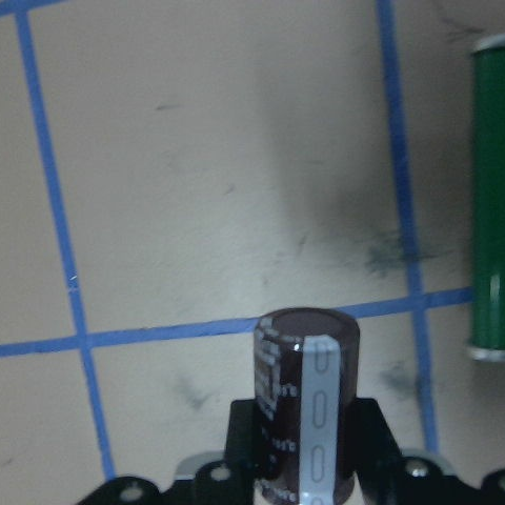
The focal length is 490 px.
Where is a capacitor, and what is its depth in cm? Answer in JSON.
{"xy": [305, 346], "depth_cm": 13.0}
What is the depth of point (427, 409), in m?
0.333
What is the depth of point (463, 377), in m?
0.327
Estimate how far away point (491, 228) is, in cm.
27.8
